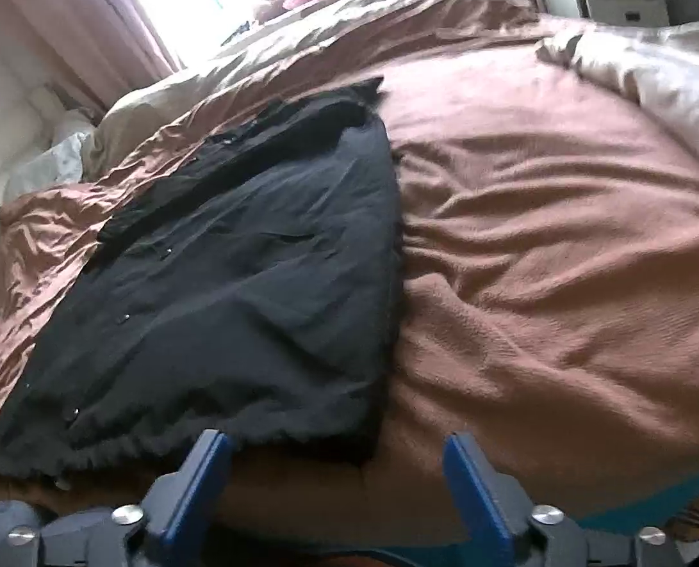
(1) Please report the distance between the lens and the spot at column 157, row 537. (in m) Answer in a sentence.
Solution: The z-distance from the camera to the spot at column 157, row 537 is 0.06 metres.
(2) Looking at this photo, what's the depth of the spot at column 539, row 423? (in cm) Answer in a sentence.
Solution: Along the camera's viewing axis, the spot at column 539, row 423 is 15 centimetres out.
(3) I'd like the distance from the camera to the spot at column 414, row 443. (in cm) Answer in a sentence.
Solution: The z-distance from the camera to the spot at column 414, row 443 is 17 centimetres.
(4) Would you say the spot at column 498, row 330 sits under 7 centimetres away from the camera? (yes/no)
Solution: no
